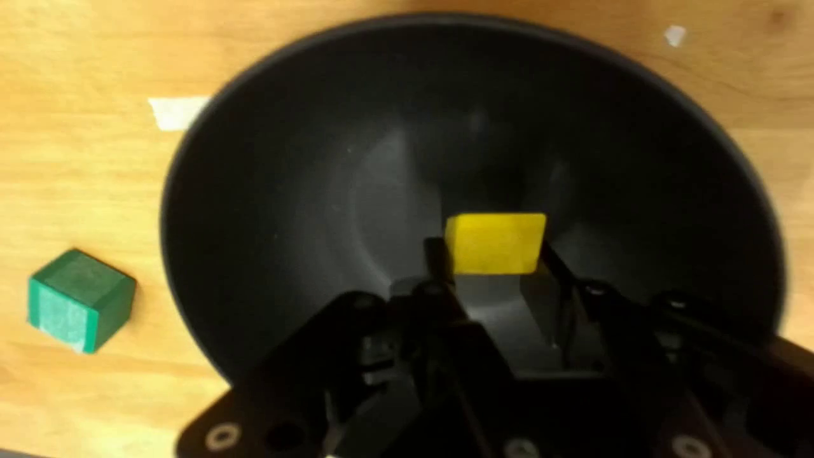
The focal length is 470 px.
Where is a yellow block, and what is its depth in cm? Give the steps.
Location: (498, 244)
Opposite edges: (495, 213), (495, 275)
Size in pixels = 275 - 213 = 62 px
True size ≈ 2.0 cm
Depth = focal length · true size / size in pixels = 470 · 2.0 / 62 = 15.2 cm
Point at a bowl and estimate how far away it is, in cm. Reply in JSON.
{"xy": [266, 184], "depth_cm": 16.0}
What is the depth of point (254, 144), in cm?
14.2
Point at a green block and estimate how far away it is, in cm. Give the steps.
Location: (81, 303)
Opposite edges: (58, 339), (99, 260)
Size in pixels = √((99 - 58)² + (339 - 260)²) = 89 px
True size ≈ 4.6 cm
Depth = focal length · true size / size in pixels = 470 · 4.6 / 89 = 24.3 cm
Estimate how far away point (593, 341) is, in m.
0.10
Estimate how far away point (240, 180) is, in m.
0.15
